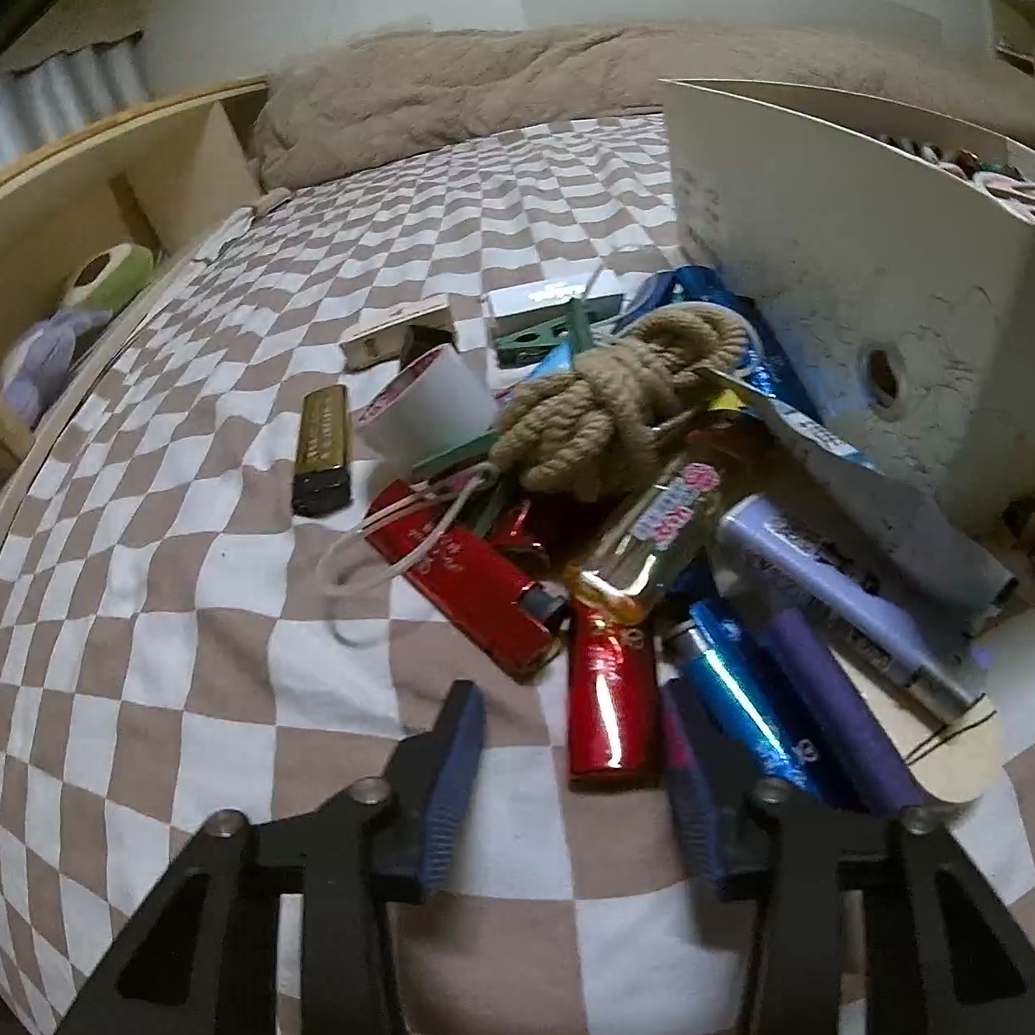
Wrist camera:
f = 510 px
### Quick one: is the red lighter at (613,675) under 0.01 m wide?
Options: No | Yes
No

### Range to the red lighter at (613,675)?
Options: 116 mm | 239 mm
116 mm

